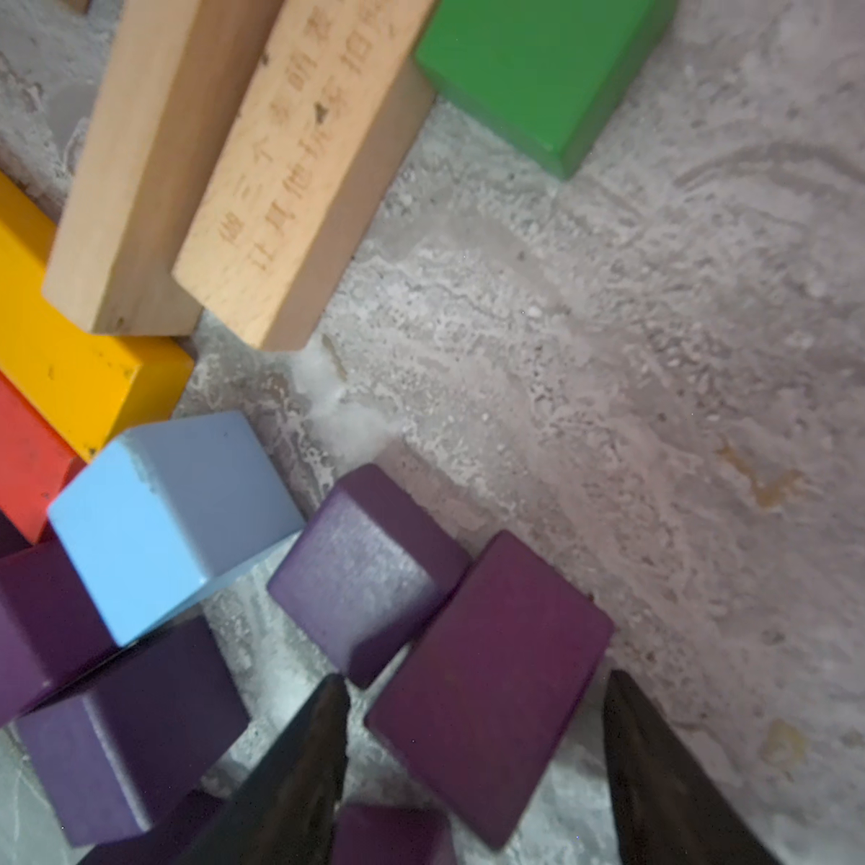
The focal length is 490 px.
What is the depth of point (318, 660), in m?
0.12
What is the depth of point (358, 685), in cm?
9.9
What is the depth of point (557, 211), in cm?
8.9
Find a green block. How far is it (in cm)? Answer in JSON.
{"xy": [537, 64], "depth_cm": 7.3}
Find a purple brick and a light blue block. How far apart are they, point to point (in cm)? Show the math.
Purple brick: pixel (475, 707), depth ~ 8.4 cm
Light blue block: pixel (176, 509), depth ~ 8.8 cm
Difference across the image ~ 6.2 cm
Depth difference = 8.8 - 8.4 = 0.4 cm
Straight-line distance = sqrt(difference across the image**2 + depth difference**2) = sqrt(6.2**2 + 0.4**2) = 6.2 cm
